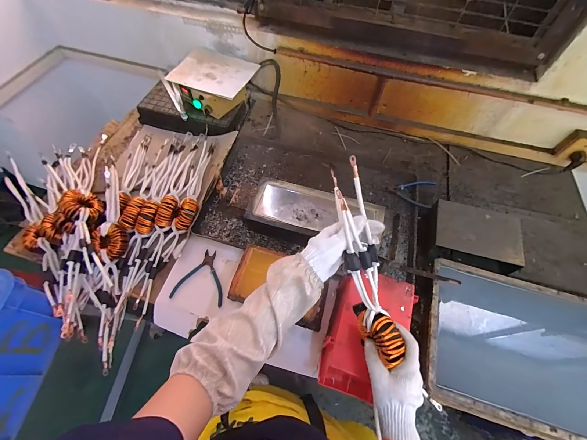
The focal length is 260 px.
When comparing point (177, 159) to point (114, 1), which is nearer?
point (177, 159)

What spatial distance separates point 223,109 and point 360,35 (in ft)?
1.542

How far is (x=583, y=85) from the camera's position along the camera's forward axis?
71.4 centimetres

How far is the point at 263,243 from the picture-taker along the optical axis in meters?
0.719

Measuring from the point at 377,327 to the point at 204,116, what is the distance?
2.708 ft

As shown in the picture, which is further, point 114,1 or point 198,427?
point 114,1

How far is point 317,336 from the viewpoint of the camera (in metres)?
0.605

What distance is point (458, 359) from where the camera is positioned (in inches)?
21.76

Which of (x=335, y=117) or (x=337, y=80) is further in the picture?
(x=335, y=117)

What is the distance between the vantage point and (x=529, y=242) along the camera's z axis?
2.456 feet

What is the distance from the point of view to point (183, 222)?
27.40 inches

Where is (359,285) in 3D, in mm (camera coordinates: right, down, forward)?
(104, 105, 421)

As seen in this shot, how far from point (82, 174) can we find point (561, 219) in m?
1.427

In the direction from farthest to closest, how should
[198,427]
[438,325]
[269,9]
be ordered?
[269,9] > [438,325] > [198,427]

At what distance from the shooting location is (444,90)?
809 millimetres

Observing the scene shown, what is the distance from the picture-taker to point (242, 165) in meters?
0.855

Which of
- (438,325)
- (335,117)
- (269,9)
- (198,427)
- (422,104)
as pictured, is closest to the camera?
(198,427)

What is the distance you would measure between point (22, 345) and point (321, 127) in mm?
1014

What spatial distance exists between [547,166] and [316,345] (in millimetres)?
962

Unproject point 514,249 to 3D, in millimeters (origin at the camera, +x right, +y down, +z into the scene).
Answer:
(543, 74, 649)

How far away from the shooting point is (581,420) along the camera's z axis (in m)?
0.498

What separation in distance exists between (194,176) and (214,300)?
0.364 metres

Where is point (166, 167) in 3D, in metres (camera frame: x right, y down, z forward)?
(-0.372, -0.155, 0.777)
